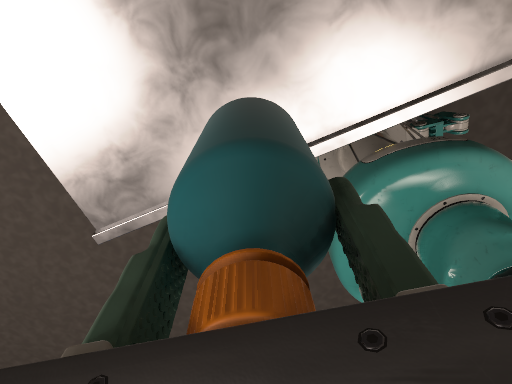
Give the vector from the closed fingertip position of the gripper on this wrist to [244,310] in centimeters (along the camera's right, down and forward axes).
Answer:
(-0.3, 1.4, -8.6)

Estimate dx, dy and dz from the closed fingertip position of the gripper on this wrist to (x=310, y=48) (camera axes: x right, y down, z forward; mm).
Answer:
(71, -197, 271)

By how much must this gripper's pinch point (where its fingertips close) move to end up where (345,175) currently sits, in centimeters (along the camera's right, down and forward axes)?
(16.9, -4.2, 46.5)

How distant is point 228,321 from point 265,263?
0.061 feet

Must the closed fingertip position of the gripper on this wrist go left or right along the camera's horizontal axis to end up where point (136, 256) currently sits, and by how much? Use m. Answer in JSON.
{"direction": "left", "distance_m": 0.045}

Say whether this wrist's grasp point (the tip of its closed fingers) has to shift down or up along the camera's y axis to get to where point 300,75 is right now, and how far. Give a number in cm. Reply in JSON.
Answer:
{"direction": "up", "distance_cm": 16.7}

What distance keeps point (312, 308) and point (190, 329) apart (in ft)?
0.09

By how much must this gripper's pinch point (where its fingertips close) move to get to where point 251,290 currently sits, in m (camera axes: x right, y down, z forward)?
(-0.001, 0.011, -0.082)

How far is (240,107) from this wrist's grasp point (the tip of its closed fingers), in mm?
62

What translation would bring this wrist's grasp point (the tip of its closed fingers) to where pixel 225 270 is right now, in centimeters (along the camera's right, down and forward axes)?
(-0.8, 0.9, -7.2)

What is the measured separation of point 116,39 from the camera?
0.42 metres

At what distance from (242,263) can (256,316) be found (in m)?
0.02

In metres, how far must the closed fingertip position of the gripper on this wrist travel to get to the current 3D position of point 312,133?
0.34

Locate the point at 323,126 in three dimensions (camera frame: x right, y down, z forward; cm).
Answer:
(9.7, -9.4, 46.8)

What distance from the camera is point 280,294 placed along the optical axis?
2.82 inches

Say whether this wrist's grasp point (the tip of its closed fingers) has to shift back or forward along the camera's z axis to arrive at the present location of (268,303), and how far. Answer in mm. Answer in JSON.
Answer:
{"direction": "back", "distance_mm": 84}

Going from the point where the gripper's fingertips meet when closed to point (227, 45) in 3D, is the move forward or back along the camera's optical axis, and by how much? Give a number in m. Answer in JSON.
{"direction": "forward", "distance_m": 0.269}

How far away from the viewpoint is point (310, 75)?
438mm

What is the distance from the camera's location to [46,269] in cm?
164.2

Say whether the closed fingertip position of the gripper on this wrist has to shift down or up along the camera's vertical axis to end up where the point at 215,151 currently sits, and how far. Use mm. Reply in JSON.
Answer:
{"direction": "up", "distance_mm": 25}
